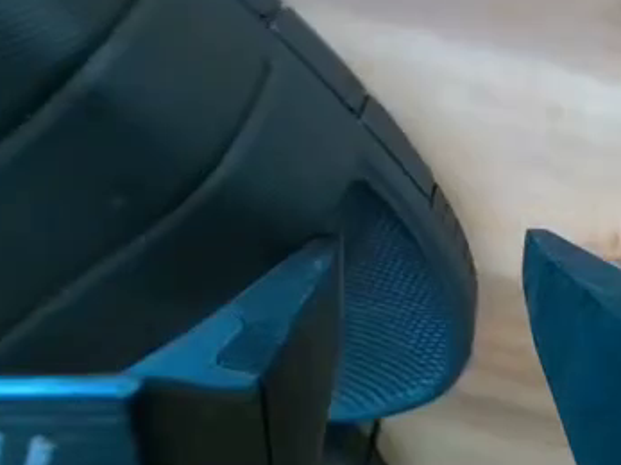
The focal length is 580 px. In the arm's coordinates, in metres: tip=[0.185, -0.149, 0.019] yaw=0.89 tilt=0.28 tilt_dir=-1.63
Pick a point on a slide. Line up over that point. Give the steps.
Slide: pixel (160, 190)
Spot straight below the gripper: (461, 164)
Error right in the picture ≈ -0.054 m
Error up in the picture ≈ 0.009 m (measured in the arm's xy plane; from this camera angle, the point appears below the landing spot)
Picture right, in the arm's axes = (cos(yaw), sin(yaw)) = (cos(0.89), sin(0.89)) = (0.629, 0.777)
Picture up, in the arm's axes = (-sin(yaw), cos(yaw)) = (-0.777, 0.629)
Move = error right · picture right + error up · picture up = -0.054 · (0.629, 0.777) + 0.009 · (-0.777, 0.629) = (-0.041, -0.036) m
Goal = tip + move = (0.185, -0.149) + (-0.041, -0.036) = (0.144, -0.185) m
Length of the move = √((-0.041)² + (-0.036)²) = 0.055 m
Already lined up (within 0.02 m)? 0.055 ≥ 0.02, so no
